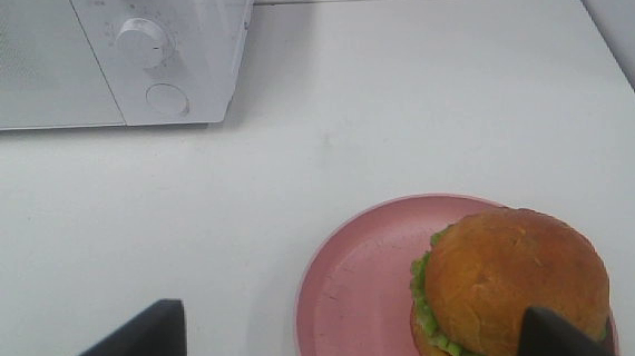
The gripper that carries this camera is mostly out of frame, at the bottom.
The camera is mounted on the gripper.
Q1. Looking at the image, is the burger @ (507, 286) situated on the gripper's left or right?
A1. right

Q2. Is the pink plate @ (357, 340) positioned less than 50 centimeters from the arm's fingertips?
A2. yes

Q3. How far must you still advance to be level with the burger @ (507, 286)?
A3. 15.2 centimeters

